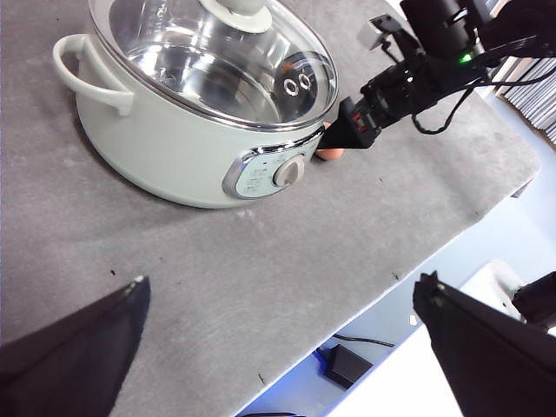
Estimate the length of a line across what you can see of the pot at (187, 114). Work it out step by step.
Actual size: about 25.5 cm
Edges: (76, 104), (336, 104)
Size in the image = 336 - 76 = 260 px
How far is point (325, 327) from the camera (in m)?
0.40
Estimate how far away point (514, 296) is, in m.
0.53
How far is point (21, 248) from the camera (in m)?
0.33
